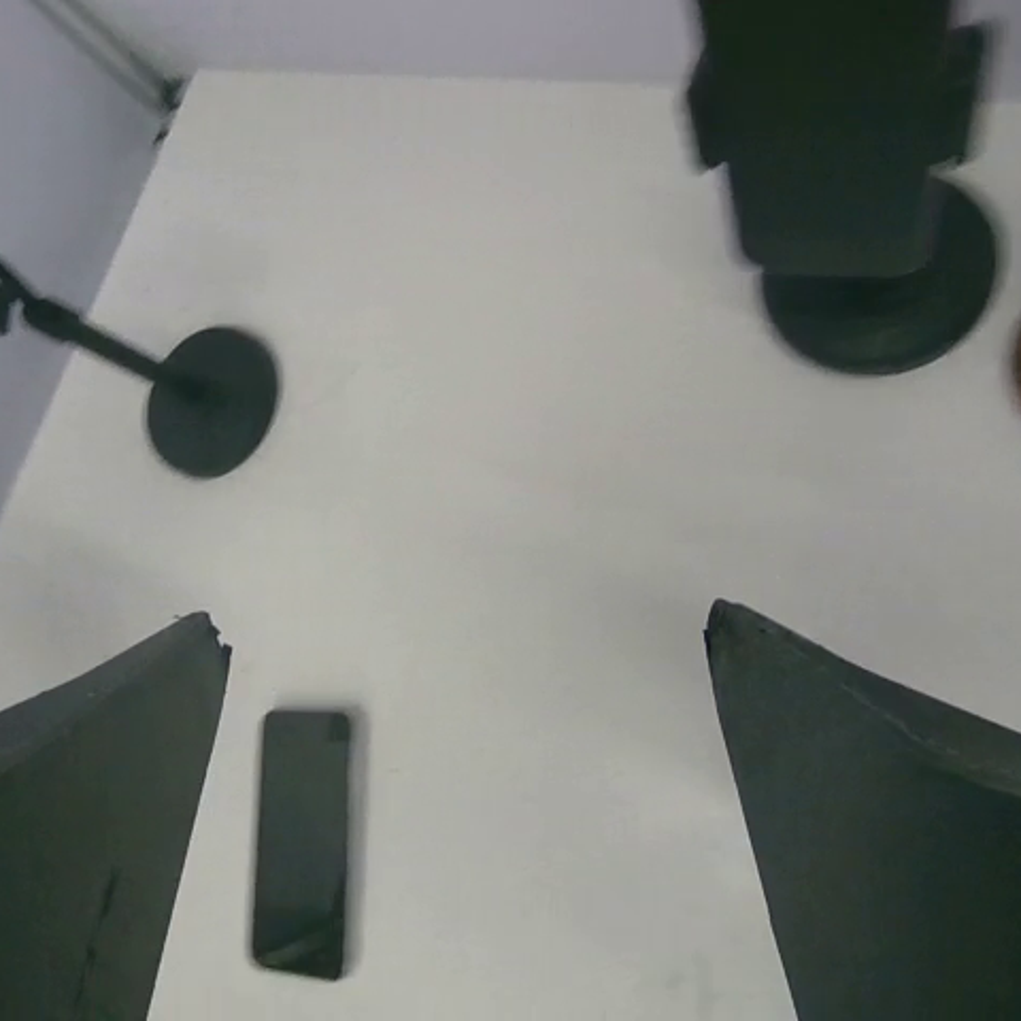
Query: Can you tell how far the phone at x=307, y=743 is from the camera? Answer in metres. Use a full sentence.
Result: In this image, the depth of the phone at x=307, y=743 is roughly 0.492 m.
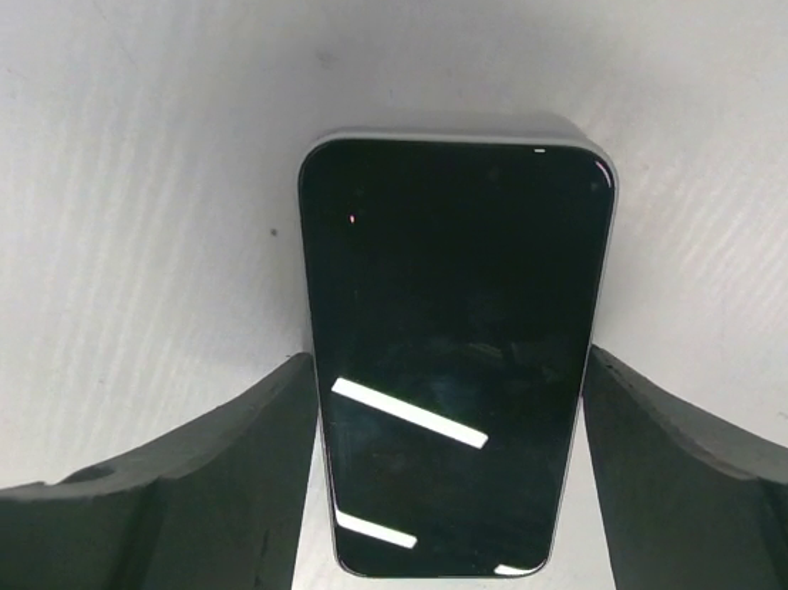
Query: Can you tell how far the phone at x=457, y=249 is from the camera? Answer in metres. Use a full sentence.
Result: In this image, the depth of the phone at x=457, y=249 is roughly 0.124 m.
